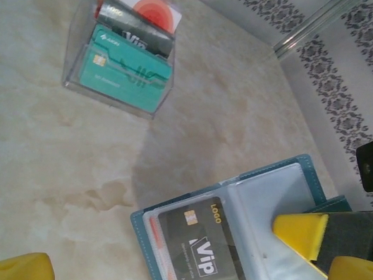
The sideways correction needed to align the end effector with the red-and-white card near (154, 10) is 41 millimeters to the left.
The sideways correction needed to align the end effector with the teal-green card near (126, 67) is 67 millimeters to the left.
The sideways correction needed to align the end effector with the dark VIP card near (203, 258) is 11 millimeters to the right.
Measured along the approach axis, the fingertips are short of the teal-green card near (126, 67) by 234 millimeters.
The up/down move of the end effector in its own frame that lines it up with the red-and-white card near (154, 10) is 95 millimeters up.
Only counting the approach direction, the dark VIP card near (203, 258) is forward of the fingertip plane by 97 millimeters.
